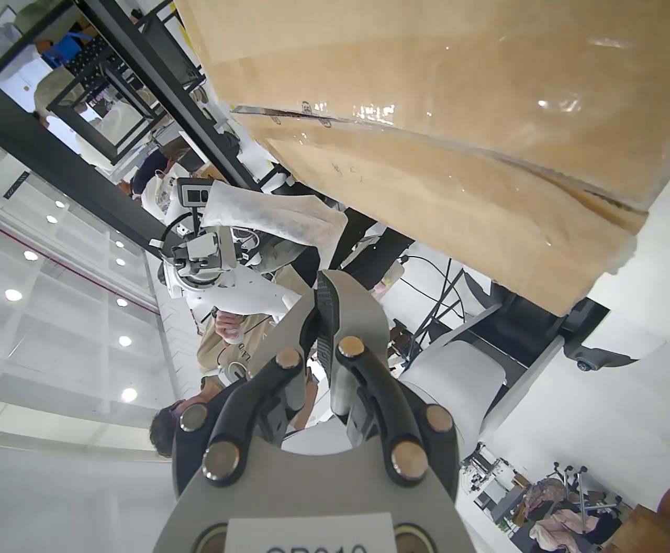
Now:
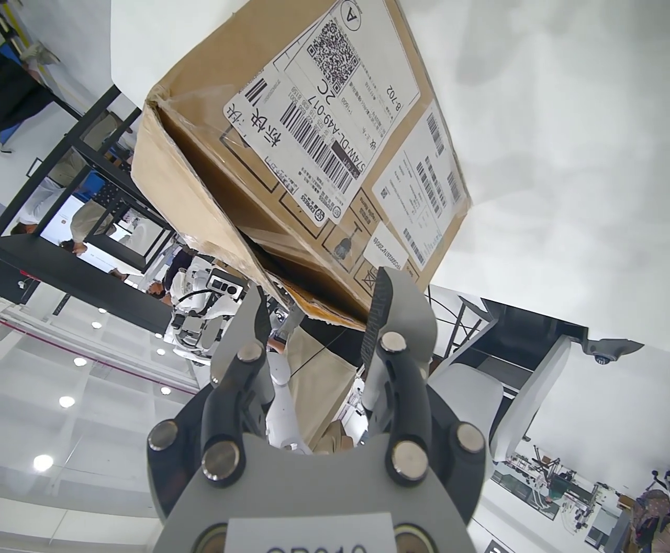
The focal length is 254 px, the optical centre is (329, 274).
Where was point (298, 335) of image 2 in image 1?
[287, 273]
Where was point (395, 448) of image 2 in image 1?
on the gripper
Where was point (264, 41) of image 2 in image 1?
out of view
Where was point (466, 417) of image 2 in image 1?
[466, 396]
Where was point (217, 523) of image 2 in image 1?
on the gripper
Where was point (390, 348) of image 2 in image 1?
moved
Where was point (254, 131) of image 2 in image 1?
out of view
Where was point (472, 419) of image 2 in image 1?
[471, 400]
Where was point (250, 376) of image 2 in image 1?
on the gripper
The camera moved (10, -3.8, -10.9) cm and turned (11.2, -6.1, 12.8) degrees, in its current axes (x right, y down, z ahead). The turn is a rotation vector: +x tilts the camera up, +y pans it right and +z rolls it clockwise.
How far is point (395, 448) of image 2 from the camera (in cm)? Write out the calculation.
Same point in image 1: it moves with the camera, so can't triangulate
Depth by eye ~ 5.8 cm
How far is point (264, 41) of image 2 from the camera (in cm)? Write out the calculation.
Same point in image 1: out of view, so can't triangulate
Depth by eye ~ 10.7 cm
